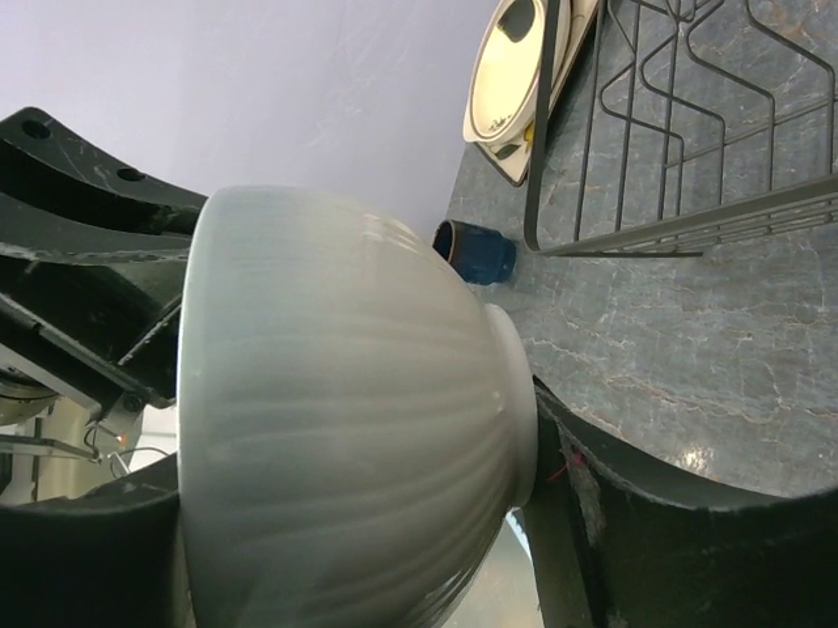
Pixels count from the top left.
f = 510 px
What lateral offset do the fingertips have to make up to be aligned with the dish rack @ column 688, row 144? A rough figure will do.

0.20 metres right

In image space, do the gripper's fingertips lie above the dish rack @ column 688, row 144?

no

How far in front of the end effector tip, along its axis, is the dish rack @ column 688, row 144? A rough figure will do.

0.24 metres

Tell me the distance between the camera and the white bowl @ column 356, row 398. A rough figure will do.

0.08 metres

